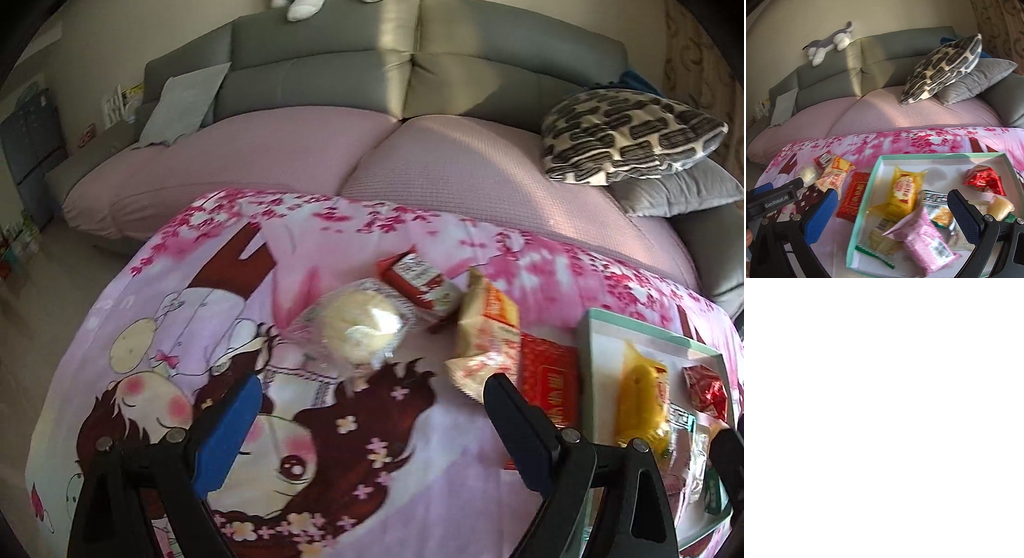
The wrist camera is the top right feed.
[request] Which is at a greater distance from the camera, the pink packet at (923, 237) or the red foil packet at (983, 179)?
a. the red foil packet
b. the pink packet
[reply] a.
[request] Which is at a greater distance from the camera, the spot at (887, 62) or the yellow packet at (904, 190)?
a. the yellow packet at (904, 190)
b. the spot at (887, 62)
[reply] b.
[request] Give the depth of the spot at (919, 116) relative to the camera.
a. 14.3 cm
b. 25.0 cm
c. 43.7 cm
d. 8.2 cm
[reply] c.
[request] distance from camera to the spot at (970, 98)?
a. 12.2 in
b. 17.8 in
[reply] b.
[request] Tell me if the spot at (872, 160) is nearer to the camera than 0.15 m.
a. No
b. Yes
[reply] a.
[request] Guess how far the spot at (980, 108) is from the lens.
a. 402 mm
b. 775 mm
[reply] a.
